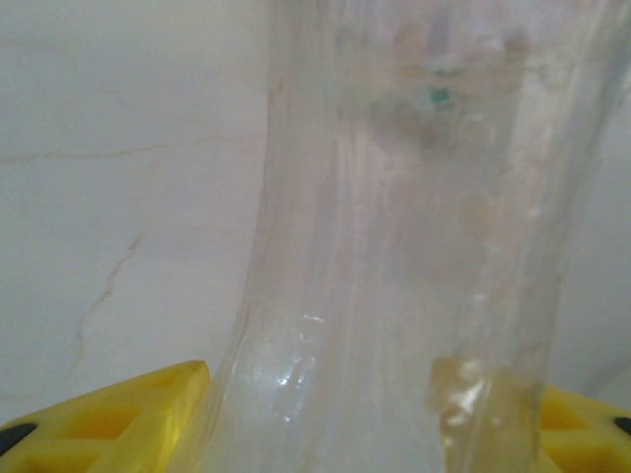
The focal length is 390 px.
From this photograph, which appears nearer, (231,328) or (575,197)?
(231,328)

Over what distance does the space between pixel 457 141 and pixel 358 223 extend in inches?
4.15

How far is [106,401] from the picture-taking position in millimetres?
72

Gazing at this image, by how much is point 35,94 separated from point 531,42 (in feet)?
1.267

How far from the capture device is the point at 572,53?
33.1 centimetres

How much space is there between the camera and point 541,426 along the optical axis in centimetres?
7.1

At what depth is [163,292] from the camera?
0.257 m

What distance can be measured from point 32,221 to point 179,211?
93mm

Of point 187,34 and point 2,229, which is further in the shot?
point 187,34

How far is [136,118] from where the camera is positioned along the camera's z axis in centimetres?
28.2

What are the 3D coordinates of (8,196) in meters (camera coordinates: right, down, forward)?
(-0.202, -0.026, 0.252)

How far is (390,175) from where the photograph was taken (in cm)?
26.7

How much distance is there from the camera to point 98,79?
28.3 cm

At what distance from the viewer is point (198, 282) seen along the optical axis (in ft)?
0.864

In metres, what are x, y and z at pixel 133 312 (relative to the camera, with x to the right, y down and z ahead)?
(-0.119, 0.050, 0.250)

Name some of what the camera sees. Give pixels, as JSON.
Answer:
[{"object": "bottle", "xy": [394, 247]}]

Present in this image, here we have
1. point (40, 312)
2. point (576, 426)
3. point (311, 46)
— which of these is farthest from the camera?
point (311, 46)

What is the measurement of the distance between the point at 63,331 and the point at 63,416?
8.23 inches
